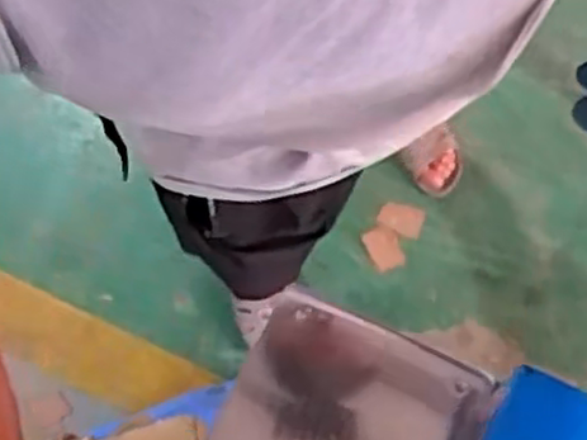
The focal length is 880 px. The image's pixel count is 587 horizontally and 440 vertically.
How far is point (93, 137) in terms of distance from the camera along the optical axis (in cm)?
164.3

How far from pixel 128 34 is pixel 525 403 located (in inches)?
10.37

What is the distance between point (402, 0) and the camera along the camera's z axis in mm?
353

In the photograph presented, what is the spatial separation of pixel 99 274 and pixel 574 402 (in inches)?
48.61

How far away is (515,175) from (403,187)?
20.0 cm

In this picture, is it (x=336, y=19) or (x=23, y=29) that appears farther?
(x=336, y=19)

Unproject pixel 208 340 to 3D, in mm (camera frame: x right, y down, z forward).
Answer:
(-136, 199, 1479)

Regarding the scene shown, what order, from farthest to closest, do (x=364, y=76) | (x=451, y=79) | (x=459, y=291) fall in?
1. (x=459, y=291)
2. (x=451, y=79)
3. (x=364, y=76)

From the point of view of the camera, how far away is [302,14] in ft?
1.052

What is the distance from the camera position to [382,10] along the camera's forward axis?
35.5cm

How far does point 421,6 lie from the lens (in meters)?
0.359

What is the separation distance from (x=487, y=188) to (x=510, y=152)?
81mm

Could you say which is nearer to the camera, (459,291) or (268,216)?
(268,216)

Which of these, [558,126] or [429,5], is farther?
[558,126]

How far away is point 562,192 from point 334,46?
4.026 feet

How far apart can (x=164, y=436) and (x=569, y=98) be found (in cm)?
96.5

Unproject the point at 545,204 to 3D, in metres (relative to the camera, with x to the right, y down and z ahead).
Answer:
(0.443, -0.027, 1.500)

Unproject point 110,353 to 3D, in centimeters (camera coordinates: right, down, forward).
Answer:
(-30.1, 22.3, 152.1)

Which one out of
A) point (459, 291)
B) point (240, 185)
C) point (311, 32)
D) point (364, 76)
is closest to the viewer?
point (311, 32)

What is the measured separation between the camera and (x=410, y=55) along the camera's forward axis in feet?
1.297

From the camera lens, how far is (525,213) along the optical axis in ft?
4.916

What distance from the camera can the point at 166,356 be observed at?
1.549 meters

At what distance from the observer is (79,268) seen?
154.1 centimetres
